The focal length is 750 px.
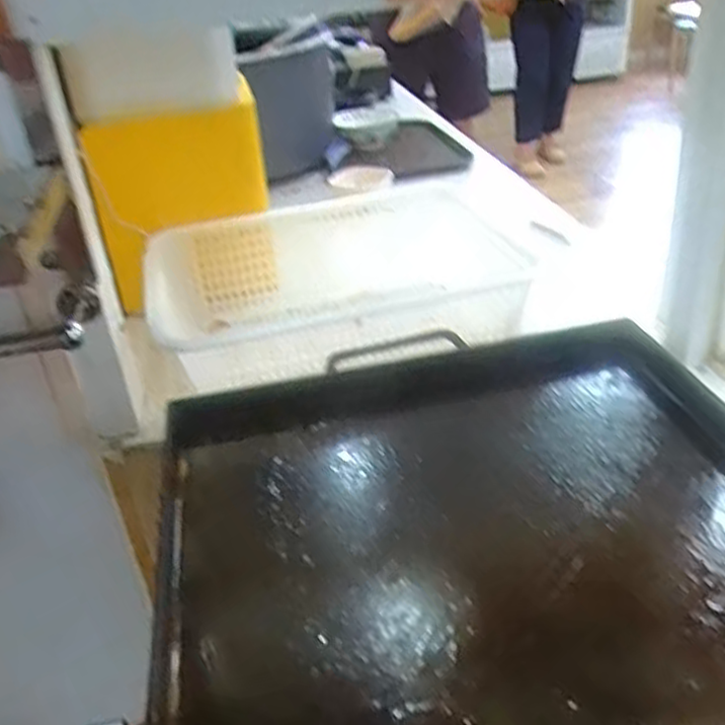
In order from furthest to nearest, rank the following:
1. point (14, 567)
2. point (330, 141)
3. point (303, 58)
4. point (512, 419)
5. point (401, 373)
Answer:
point (330, 141), point (303, 58), point (14, 567), point (401, 373), point (512, 419)

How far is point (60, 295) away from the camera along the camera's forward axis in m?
0.726

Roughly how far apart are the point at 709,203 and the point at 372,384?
1.283 ft

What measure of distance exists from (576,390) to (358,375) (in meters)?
0.224

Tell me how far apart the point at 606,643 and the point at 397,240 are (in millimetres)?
667

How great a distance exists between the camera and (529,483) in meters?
0.639

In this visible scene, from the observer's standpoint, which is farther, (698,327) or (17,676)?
(17,676)

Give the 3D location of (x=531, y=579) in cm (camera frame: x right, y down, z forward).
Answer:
(12.3, 15.8, 54.7)

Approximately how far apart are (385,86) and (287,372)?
1430 mm

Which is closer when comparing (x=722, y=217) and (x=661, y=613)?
(x=661, y=613)

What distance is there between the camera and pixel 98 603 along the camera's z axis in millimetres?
1055

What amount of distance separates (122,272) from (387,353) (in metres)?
0.502

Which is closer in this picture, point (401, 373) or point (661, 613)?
point (661, 613)

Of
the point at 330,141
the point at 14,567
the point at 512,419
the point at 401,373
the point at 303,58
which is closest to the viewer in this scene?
the point at 512,419

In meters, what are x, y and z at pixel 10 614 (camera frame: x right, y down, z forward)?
(-0.477, 0.341, 1.020)

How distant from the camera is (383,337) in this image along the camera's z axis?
818mm

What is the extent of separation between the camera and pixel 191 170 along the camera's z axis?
1104 mm

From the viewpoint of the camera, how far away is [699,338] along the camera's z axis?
32.85 inches

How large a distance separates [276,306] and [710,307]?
563 millimetres

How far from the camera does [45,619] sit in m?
1.041

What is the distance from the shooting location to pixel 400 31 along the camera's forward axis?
2.463m

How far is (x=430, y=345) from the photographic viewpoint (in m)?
0.810

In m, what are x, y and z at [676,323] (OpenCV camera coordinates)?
(0.351, -0.044, 0.840)
